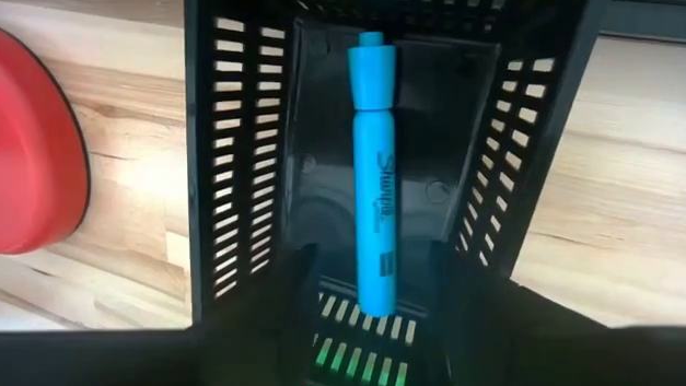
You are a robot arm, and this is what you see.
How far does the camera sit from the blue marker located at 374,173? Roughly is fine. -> 0.15 metres
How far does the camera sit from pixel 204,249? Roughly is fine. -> 0.14 metres
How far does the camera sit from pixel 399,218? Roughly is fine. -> 0.17 metres
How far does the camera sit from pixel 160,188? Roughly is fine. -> 0.21 metres
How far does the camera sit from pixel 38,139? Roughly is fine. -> 0.20 metres
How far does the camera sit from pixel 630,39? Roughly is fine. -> 0.12 metres
